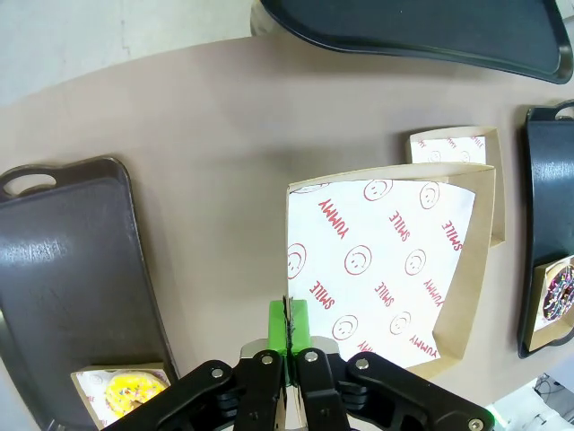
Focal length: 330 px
the spot at (x=47, y=140) depth from viewpoint ... 29.6 centimeters
d(the spot at (x=560, y=129), the spot at (x=352, y=112)) ... 36.1 centimeters
the spot at (x=389, y=161) distance from viewpoint ... 34.2 centimeters
the spot at (x=560, y=129) rearward offset from the spot at (x=82, y=165) ... 7.5 centimeters
nearer of the spot at (x=352, y=112) and the spot at (x=341, y=231) ... the spot at (x=341, y=231)
depth to the spot at (x=519, y=221) ... 37.5 centimeters
